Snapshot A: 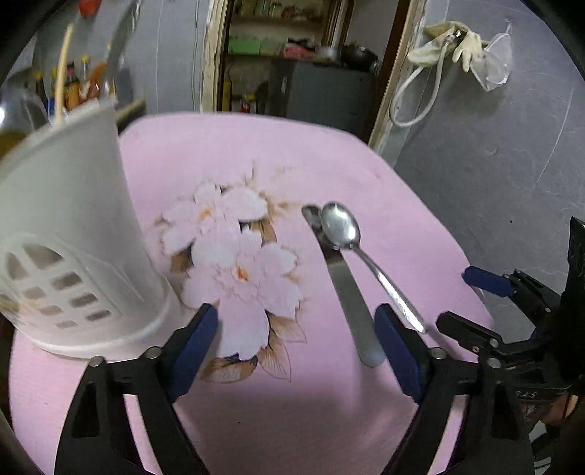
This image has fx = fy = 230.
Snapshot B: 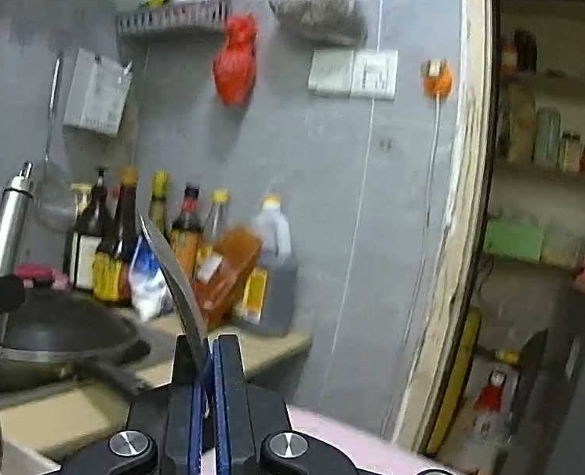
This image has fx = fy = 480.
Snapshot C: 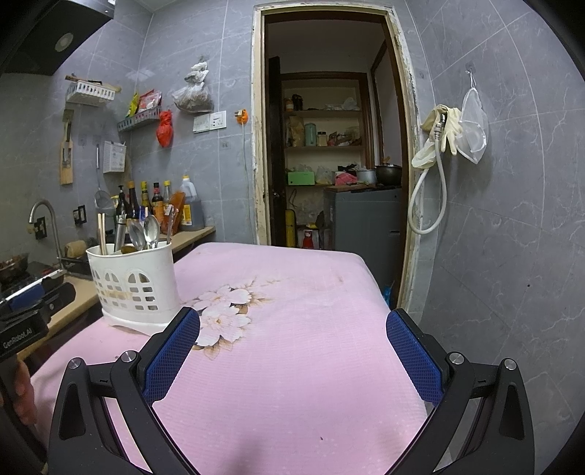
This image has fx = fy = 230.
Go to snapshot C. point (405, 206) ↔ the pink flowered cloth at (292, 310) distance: 91 centimeters
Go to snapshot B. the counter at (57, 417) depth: 45 centimeters
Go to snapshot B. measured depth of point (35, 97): 84 centimeters
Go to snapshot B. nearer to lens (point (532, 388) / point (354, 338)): Point (354, 338)
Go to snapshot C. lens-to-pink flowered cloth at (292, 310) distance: 34 centimeters
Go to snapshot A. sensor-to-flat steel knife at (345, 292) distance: 16 centimeters
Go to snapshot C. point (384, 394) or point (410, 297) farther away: Point (410, 297)
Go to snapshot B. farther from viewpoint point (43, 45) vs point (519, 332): Point (519, 332)
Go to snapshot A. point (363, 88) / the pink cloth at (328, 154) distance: 105 centimeters
